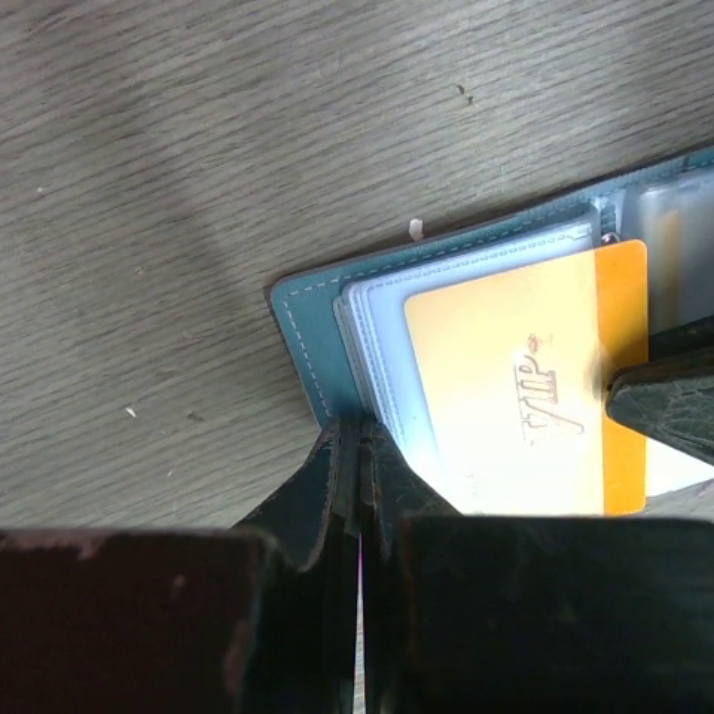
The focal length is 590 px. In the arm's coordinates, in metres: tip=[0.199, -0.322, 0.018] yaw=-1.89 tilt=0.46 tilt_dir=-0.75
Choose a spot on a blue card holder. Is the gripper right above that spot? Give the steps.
Blue card holder: at (301, 298)
Going straight down, the gripper lands at: (353, 421)
Error right in the picture: about -0.013 m
Error up in the picture: about 0.036 m
Picture right, in the arm's axes = (cos(yaw), sin(yaw)) = (cos(-1.89), sin(-1.89)) = (-0.314, -0.949)
Picture up, in the arm's axes = (-sin(yaw), cos(yaw)) = (0.949, -0.314)
Move = error right * picture right + error up * picture up = -0.013 * (-0.314, -0.949) + 0.036 * (0.949, -0.314) = (0.038, 0.001) m
New position = tip + move = (0.199, -0.322) + (0.038, 0.001) = (0.237, -0.321) m
Distance to move = sqrt(0.038^2 + 0.001^2) = 0.038 m
Lined up (within 0.02 m)? 0.038 >= 0.02, so no
